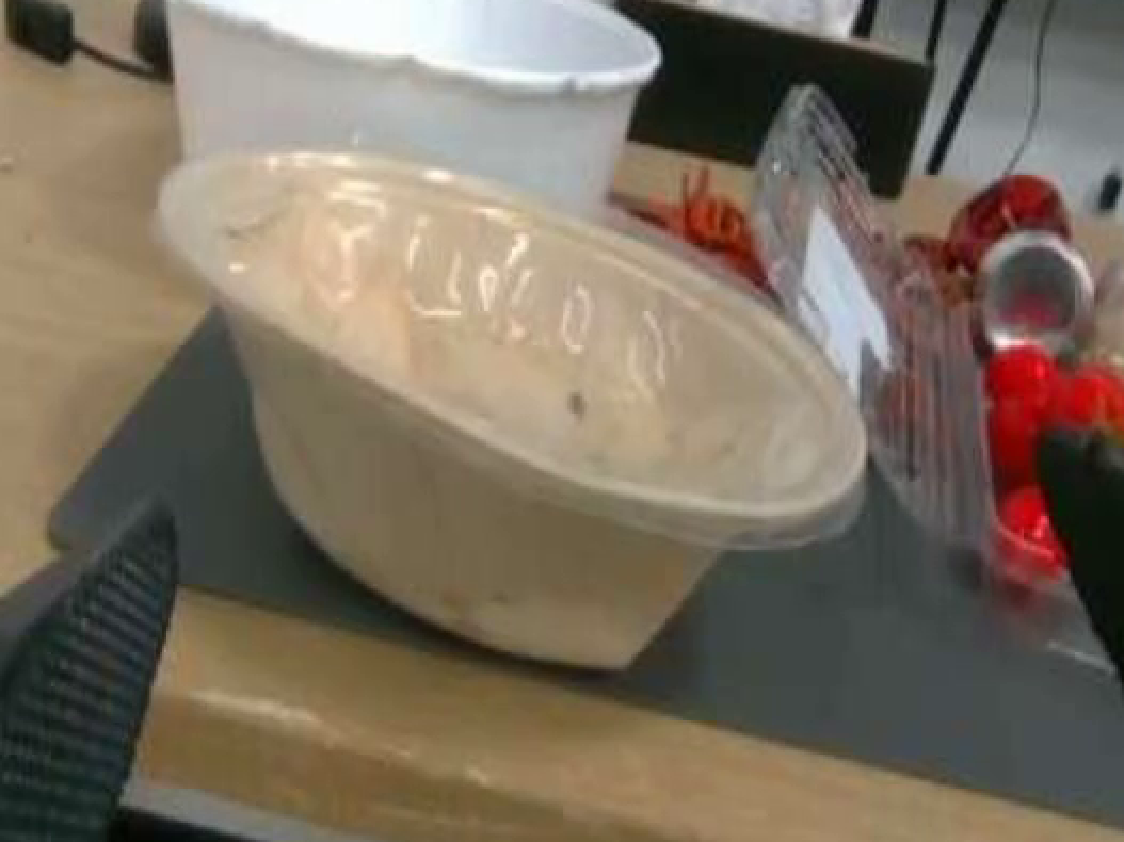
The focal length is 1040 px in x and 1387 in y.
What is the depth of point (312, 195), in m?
0.329
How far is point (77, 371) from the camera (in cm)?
34.4
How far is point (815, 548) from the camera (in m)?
0.340
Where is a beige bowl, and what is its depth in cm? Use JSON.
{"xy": [587, 371], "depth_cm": 31.9}
